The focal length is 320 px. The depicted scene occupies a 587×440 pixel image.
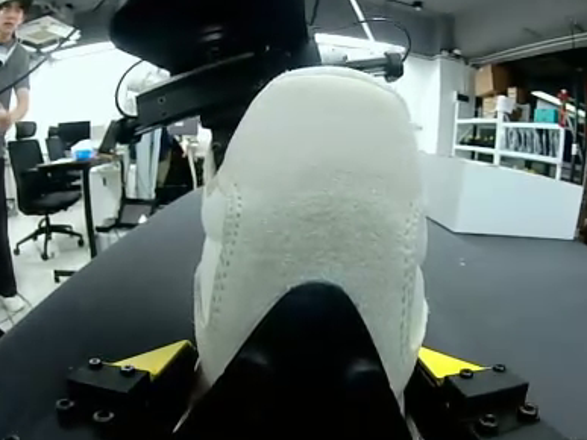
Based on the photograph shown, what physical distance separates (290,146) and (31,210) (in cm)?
280.0

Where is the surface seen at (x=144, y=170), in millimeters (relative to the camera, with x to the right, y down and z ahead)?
(-1005, -343, 1998)

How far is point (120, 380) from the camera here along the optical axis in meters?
0.068

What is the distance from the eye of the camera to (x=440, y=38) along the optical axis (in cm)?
418.0

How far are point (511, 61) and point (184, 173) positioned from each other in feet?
16.455

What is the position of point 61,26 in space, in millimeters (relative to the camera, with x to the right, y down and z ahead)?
(-3202, -2726, 2946)

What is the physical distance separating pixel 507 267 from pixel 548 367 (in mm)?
179

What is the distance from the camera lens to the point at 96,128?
4.336 m

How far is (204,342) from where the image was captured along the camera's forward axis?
0.272 ft

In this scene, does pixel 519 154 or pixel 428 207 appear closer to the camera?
pixel 428 207

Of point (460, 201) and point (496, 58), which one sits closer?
point (460, 201)

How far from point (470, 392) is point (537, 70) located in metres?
5.300

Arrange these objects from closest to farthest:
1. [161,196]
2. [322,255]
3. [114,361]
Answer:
[322,255]
[114,361]
[161,196]

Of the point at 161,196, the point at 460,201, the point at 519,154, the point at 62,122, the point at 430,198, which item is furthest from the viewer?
the point at 62,122

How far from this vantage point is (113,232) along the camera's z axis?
1703 mm

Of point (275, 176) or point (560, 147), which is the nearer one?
point (275, 176)

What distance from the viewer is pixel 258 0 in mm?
86

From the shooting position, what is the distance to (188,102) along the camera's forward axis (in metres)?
0.136

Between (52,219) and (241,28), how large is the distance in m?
3.549

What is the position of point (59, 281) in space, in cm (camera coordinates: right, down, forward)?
(-153.9, 38.0, 167.4)

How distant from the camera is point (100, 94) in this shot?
4214mm

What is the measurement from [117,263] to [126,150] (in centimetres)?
215.1

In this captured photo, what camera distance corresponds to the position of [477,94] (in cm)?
420.7
